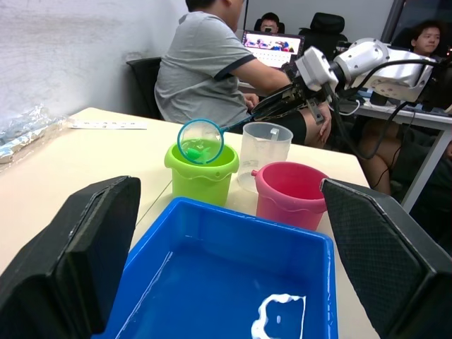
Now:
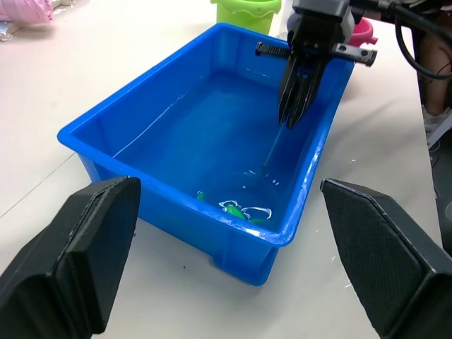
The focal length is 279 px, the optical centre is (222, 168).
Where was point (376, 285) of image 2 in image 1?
on the gripper
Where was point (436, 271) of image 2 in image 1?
on the gripper
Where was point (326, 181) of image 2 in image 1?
on the gripper
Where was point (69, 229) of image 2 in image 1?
on the gripper
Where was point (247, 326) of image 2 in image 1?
out of view
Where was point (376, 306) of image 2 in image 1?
on the gripper
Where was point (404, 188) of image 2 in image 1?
out of view
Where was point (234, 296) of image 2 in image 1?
out of view
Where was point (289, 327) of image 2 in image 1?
out of view
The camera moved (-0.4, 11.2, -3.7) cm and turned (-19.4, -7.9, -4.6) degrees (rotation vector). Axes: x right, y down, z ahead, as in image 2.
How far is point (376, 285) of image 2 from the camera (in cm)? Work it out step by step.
In image 1: it moves with the camera, so can't triangulate
Depth ≈ 6.9 cm
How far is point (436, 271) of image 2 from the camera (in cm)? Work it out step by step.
In image 1: it moves with the camera, so can't triangulate
Depth ≈ 5.5 cm
